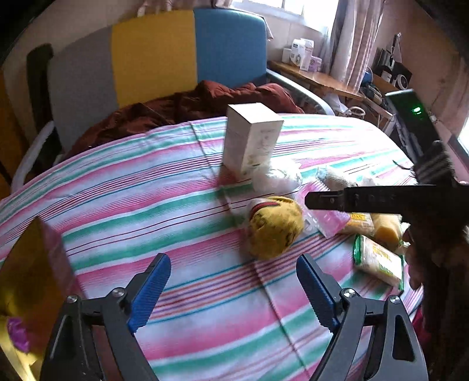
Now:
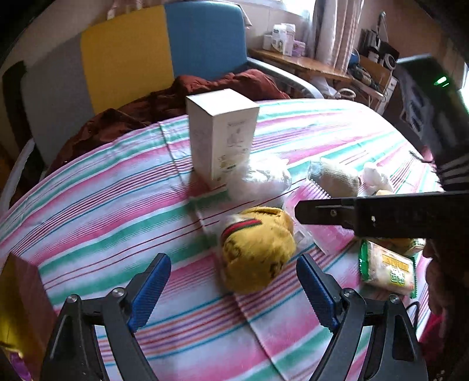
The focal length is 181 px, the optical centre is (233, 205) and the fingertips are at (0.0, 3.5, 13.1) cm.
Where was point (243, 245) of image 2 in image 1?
[268, 217]
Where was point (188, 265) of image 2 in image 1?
[216, 237]
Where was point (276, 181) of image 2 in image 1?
[291, 179]
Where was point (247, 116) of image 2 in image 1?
[275, 127]
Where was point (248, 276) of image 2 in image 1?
[269, 242]
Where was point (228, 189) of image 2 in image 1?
[253, 182]
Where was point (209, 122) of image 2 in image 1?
[247, 128]
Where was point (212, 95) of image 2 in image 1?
[247, 106]
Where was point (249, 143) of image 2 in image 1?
[272, 147]
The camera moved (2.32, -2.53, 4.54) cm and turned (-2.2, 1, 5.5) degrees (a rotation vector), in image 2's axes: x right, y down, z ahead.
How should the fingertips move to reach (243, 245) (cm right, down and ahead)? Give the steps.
In image 1: (268, 217)
Lens distortion: small
With the camera's turn undone = (268, 217) rotated by (2.2, -1, -5.5) degrees = (265, 207)
Disparity in y = 207 - 245 = -38 px
Pixels from centre = 207 - 205 = 2 px
Depth = (focal length · move down - pixels from centre · move ahead) / disparity = (181 · (-2.53) - 2 · 4.54) / (-38) = (-457.93 - 9.08) / (-38) = -467.01 / (-38) = 12.3 cm
Right of the camera = (x - centre x) · depth / focal length = (243 - 233) · 12.3 / 181 = 0.7 cm
Down from the camera = (y - centre y) · depth / focal length = (245 - 205) · 12.3 / 181 = 2.7 cm
Offset = (right, down, depth) - fingertips = (0.7, 2.7, 12.3) - (0.0, 3.5, 13.1) = (0.7, -0.8, -0.8) cm
Is that point where the fingertips would close? yes
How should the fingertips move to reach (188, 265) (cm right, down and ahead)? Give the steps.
In image 1: (216, 237)
Lens distortion: too large to triangulate
Depth by eye ≈ 15.6 cm
Right of the camera ≈ -4.1 cm
Down from the camera ≈ 5.5 cm
Offset = (right, down, depth) - fingertips = (-4.1, 5.5, 15.6) - (0.0, 3.5, 13.1) = (-4.1, 2.0, 2.5) cm
Is that point where the fingertips would close? no
